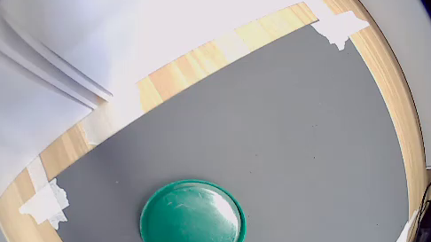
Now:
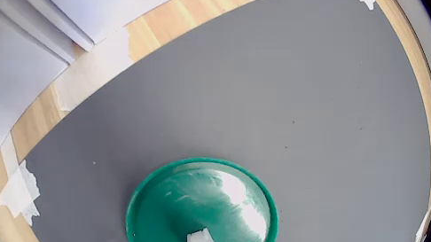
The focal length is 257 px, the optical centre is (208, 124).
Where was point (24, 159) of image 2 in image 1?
[54, 177]
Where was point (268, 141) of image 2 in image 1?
[237, 169]
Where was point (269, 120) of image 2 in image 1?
[238, 154]
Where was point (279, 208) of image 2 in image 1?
[247, 215]
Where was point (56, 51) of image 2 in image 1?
[85, 101]
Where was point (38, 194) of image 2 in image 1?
[67, 204]
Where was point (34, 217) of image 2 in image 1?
[61, 222]
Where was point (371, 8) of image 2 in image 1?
[341, 48]
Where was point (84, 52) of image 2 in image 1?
[105, 102]
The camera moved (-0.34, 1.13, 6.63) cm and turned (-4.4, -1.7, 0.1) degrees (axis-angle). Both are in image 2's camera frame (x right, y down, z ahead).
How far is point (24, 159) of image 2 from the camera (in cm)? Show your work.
Same point in image 1: (54, 177)
Lens distortion: too large to triangulate
Estimated depth: about 13.0 cm
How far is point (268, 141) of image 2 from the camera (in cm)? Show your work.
Same point in image 1: (237, 169)
Lens distortion: small
Without the rotation = (237, 169) rotated by (4.4, 1.7, -0.1) degrees = (244, 149)
Shift in x = 244 - 268 = -24 px
Pixels from centre = 244 - 208 = 36 px
Depth = (focal length * move right - pixels from centre * move ahead) / shift = (257 * (-0.34) - 36 * 6.63) / (-24) = (-87.38 - 238.68) / (-24) = -326.06 / (-24) = 13.6 cm
